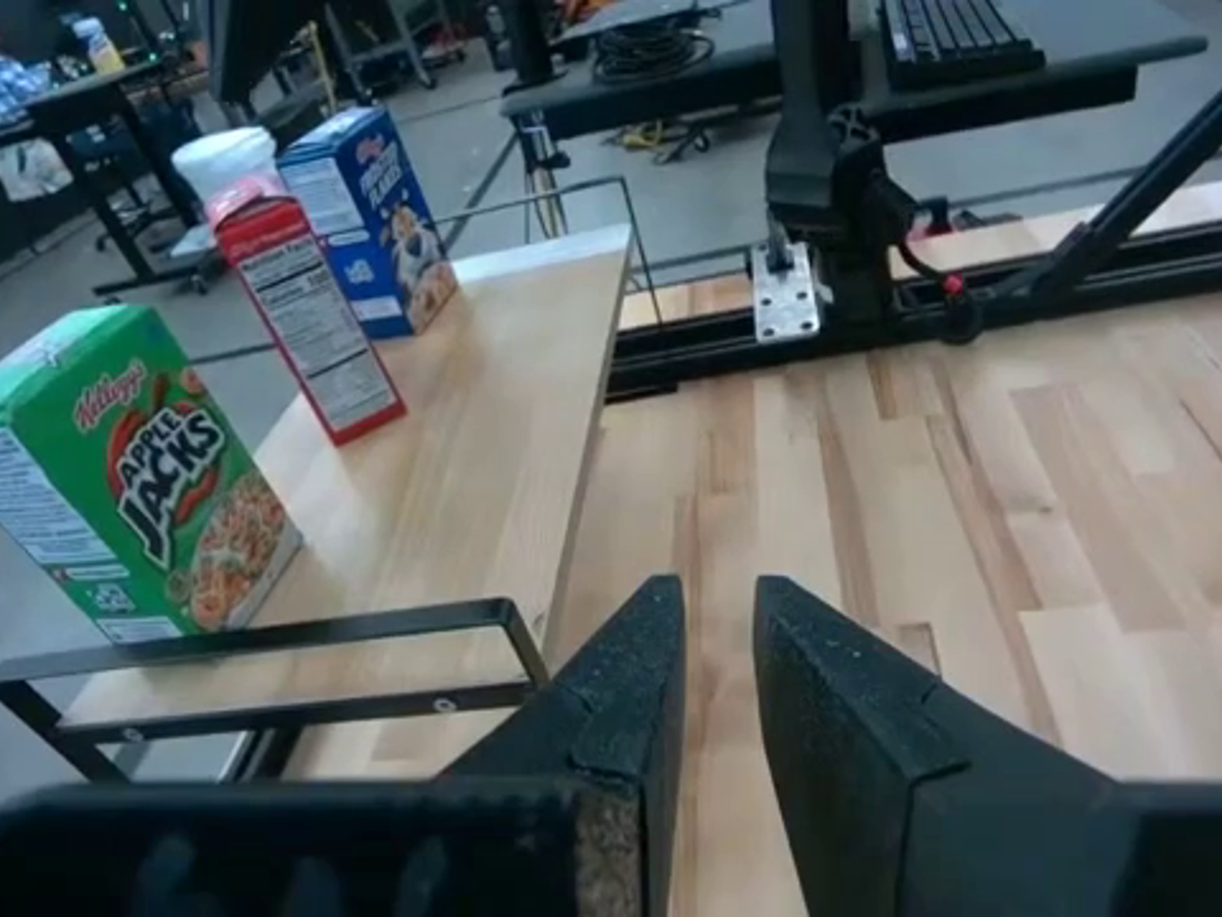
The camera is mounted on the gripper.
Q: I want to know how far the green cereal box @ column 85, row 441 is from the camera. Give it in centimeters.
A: 27.1 cm.
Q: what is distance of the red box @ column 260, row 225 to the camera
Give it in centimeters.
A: 36.9 cm.
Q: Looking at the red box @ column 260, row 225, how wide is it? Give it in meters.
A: 0.037 m.
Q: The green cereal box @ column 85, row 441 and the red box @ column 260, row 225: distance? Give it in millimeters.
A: 141 mm.
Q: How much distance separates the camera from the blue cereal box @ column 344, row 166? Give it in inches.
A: 18.1 in.
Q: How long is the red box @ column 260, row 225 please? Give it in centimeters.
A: 13.3 cm.
